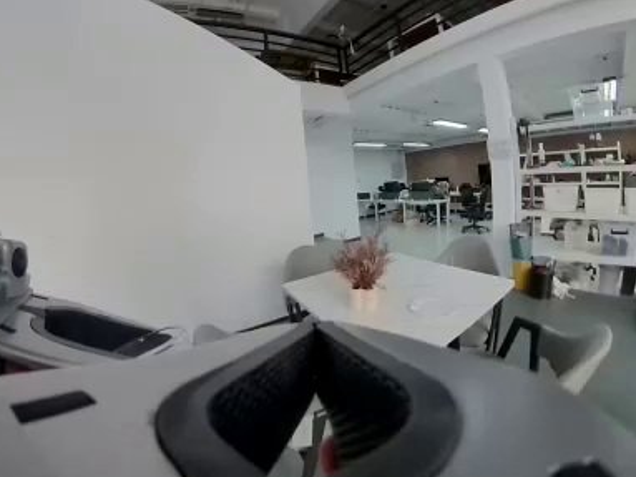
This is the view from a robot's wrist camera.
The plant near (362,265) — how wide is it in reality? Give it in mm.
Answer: About 160 millimeters.
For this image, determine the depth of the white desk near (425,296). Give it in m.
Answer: About 0.826 meters.
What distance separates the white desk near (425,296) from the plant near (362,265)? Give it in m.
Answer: About 0.294 meters.
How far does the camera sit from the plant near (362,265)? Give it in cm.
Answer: About 76.0 centimeters.
